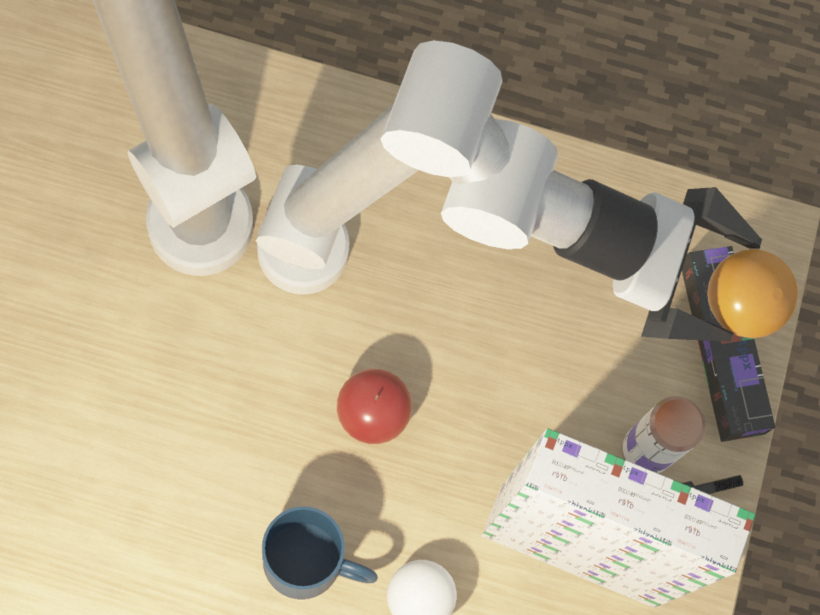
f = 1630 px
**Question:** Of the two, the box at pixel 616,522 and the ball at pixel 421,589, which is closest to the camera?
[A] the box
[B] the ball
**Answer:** [A] the box

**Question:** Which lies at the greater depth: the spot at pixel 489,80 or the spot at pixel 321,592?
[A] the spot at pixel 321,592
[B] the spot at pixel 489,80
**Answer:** [A] the spot at pixel 321,592

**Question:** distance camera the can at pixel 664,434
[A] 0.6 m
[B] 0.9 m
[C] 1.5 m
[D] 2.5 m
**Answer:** [C] 1.5 m

